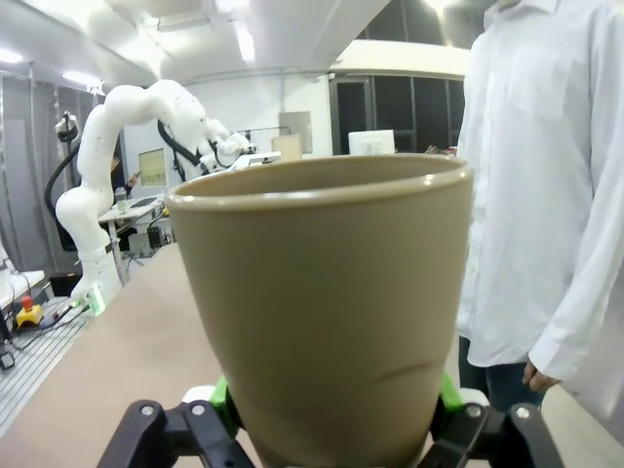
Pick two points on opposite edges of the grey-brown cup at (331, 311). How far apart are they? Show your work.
Physical size ≈ 5.9 cm
Edges: (200, 313), (455, 310)
Size in the image = √((455 − 200)² + (313 − 310)²) = 255 px
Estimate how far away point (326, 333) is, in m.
0.07
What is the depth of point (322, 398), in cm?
7.3
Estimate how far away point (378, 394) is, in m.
0.07
